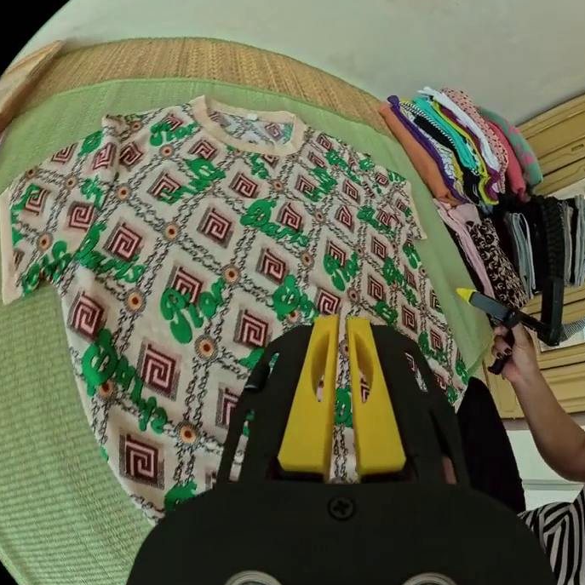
Looking from the camera, how much further away is the spot at column 526, row 270 than the spot at column 422, row 165 (cm)? A rough figure will do.
Around 12 cm deeper.
Where along the depth axis is the spot at column 295, row 352, counting from the camera (cm)? A rough figure will do.
The camera is 10 cm from the spot at column 295, row 352.
I want to know how far the spot at column 244, row 151 is from the camera. Use cm. A rough figure will do.
Maybe 39 cm.
The spot at column 162, row 422 vs the spot at column 170, row 200, which is nearer the lens?
The spot at column 162, row 422 is closest.
